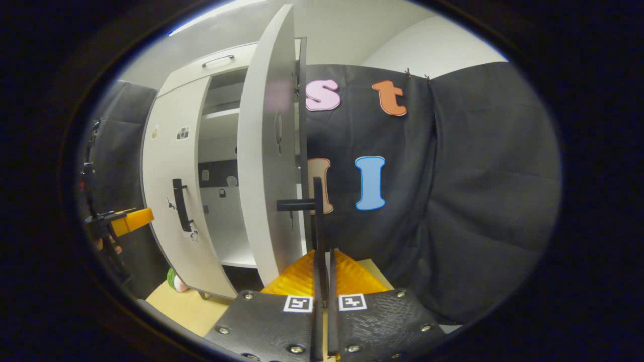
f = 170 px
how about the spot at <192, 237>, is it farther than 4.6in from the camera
Yes.
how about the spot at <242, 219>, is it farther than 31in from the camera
No.
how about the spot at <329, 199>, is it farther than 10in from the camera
Yes.
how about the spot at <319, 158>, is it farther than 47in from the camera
No.
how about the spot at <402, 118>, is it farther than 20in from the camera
Yes.
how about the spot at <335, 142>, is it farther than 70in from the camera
No.
